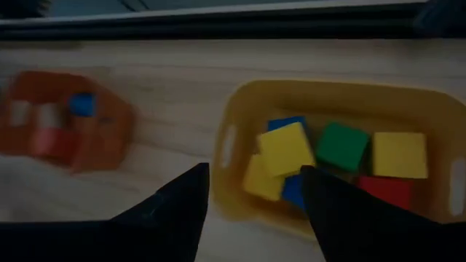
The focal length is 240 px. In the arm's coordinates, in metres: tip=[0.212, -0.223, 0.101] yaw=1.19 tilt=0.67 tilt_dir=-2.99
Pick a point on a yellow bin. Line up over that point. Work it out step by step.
Yellow bin: at (240, 117)
Where the gripper would land: (280, 175)
Error right in the picture: about -0.035 m
Error up in the picture: about 0.046 m
Picture right, in the arm's axes = (cos(yaw), sin(yaw)) = (cos(1.19), sin(1.19)) = (0.372, 0.928)
Picture up, in the arm's axes = (-sin(yaw), cos(yaw)) = (-0.928, 0.372)
Move = error right * picture right + error up * picture up = -0.035 * (0.372, 0.928) + 0.046 * (-0.928, 0.372) = (-0.056, -0.015) m
New position = tip + move = (0.212, -0.223) + (-0.056, -0.015) = (0.156, -0.238) m
Length of the move = sqrt((-0.056)^2 + (-0.015)^2) = 0.058 m
Lined up already (within 0.02 m)? 0.058 >= 0.02, so no
